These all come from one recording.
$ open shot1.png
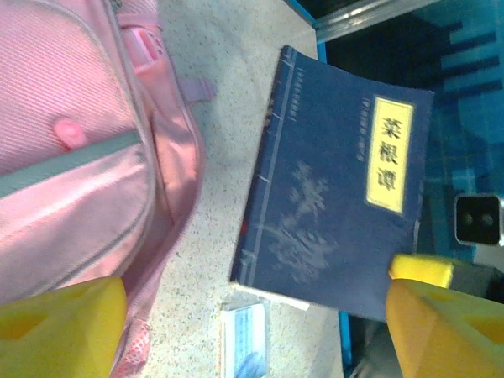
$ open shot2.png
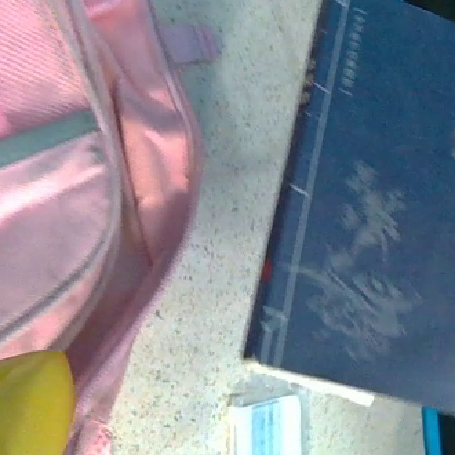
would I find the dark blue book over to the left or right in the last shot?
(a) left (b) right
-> b
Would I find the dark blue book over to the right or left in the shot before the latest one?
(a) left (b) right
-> b
